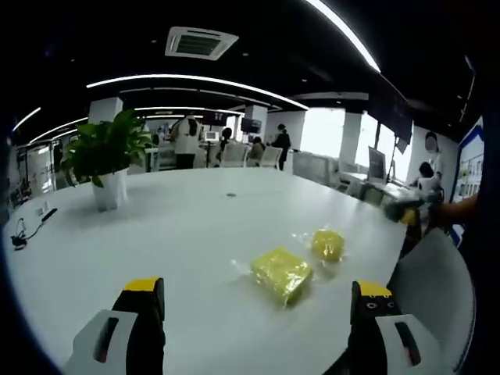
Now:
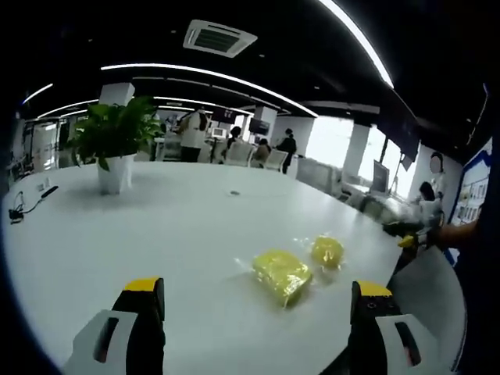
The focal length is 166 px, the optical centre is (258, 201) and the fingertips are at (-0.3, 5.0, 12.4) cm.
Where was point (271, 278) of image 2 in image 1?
[269, 278]
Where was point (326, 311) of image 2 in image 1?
[329, 306]
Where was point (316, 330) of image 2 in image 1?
[319, 327]
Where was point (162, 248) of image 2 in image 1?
[161, 256]
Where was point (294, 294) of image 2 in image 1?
[294, 292]
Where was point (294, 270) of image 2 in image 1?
[292, 268]
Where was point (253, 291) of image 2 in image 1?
[252, 292]
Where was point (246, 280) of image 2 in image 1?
[245, 282]
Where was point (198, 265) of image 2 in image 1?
[196, 270]
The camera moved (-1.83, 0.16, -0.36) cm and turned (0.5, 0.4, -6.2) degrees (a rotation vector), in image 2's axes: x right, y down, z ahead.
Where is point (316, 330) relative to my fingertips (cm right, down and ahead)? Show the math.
Same point in image 1: (319, 327)
Lens distortion: too large to triangulate
Estimated depth ≈ 18.3 cm
Right of the camera ≈ 8.8 cm
Down from the camera ≈ 19.3 cm
From the fingertips = (right, down, depth) − fingertips = (8.8, 19.3, 18.3) − (-0.3, 5.0, 12.4) = (9.1, 14.3, 5.9) cm
Is that point where the fingertips would close? no
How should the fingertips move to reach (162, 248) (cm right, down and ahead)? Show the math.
Same point in image 1: (161, 256)
Lens distortion: too large to triangulate
Estimated depth ≈ 27.0 cm
Right of the camera ≈ -18.2 cm
Down from the camera ≈ 8.9 cm
From the fingertips = (right, down, depth) − fingertips = (-18.2, 8.9, 27.0) − (-0.3, 5.0, 12.4) = (-17.9, 3.9, 14.6) cm
Is that point where the fingertips would close? no
